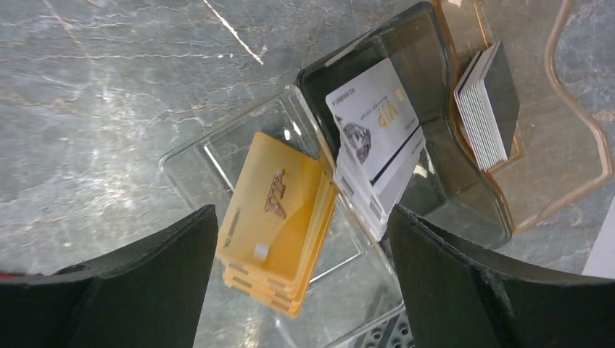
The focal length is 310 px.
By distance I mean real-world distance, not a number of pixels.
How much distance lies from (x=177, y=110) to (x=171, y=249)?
13.7cm

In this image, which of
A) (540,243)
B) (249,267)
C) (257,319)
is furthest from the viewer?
(540,243)

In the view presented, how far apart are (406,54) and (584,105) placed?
7.07 inches

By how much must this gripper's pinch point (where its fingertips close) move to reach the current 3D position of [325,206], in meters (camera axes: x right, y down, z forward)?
(0.015, 0.005, 0.065)

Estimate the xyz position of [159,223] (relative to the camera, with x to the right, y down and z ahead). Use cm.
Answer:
(-10.7, 3.5, 22.7)

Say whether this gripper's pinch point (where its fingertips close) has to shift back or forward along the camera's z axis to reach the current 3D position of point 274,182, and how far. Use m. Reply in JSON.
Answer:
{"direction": "forward", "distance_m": 0.053}

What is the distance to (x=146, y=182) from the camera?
0.715 feet

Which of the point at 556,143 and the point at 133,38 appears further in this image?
the point at 556,143

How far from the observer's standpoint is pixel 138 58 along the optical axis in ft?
0.647

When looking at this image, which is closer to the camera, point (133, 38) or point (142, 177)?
point (133, 38)

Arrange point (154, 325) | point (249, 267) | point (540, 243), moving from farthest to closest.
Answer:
1. point (540, 243)
2. point (249, 267)
3. point (154, 325)

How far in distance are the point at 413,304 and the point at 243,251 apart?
0.102m

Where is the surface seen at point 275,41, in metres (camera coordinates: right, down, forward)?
(-0.020, -0.089, 0.209)

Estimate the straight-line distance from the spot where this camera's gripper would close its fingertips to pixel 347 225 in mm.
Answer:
112

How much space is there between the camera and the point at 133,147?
211mm

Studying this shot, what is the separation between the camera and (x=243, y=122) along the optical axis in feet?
0.718

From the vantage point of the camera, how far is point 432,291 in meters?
0.098

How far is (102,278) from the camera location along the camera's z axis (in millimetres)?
67

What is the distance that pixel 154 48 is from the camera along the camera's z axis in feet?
0.648

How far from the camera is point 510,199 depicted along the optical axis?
0.913 ft

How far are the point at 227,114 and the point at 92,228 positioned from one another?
4.92 inches

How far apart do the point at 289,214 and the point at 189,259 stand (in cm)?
9.4

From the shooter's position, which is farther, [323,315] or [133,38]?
[323,315]

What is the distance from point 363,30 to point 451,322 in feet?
0.633

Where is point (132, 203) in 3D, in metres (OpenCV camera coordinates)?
(-0.122, 0.020, 0.220)

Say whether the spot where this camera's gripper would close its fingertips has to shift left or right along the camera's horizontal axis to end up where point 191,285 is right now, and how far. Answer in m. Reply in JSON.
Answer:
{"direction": "left", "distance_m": 0.040}

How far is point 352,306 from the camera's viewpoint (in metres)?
0.276
